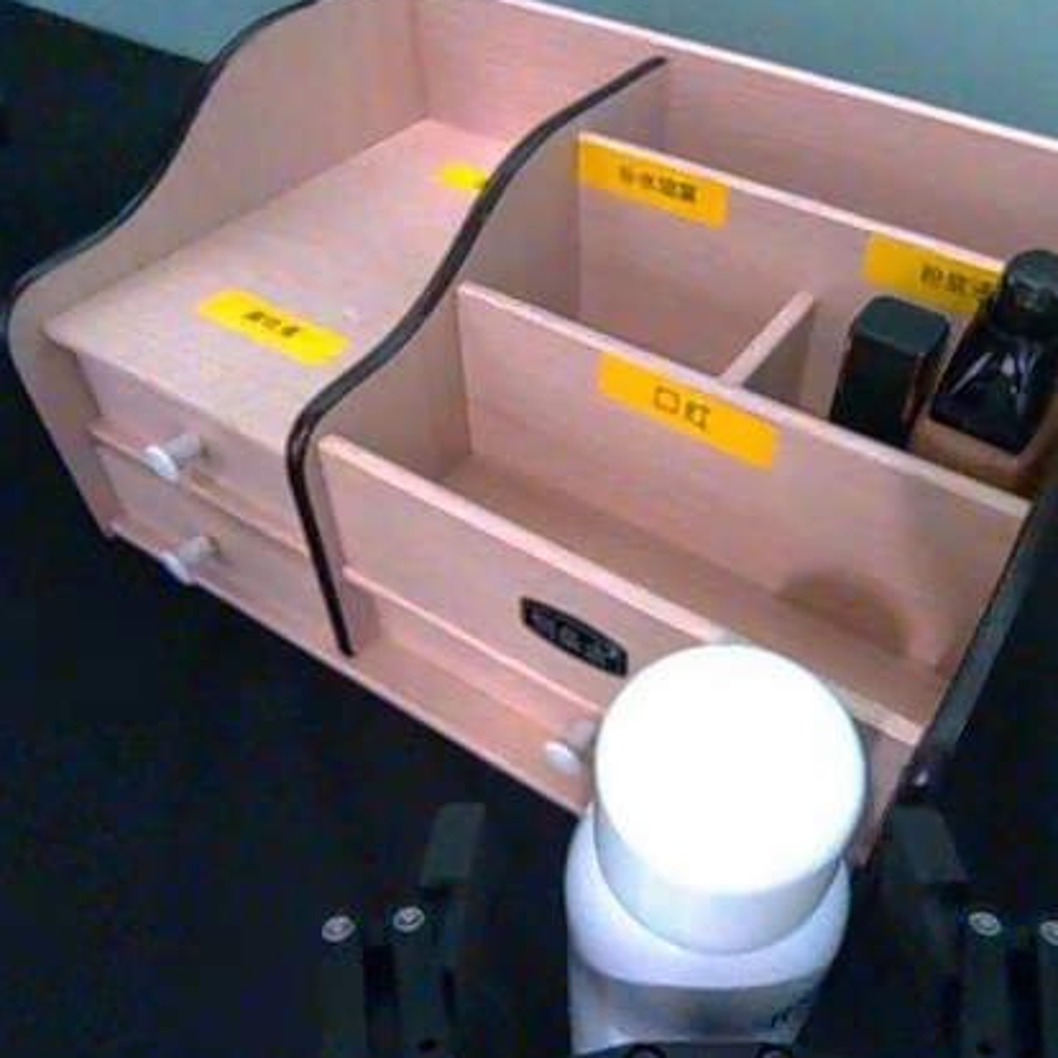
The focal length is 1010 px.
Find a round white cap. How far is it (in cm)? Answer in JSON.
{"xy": [732, 760], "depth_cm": 12.9}
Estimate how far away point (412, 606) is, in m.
0.273
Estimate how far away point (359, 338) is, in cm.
29.1
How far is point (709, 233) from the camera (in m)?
0.290
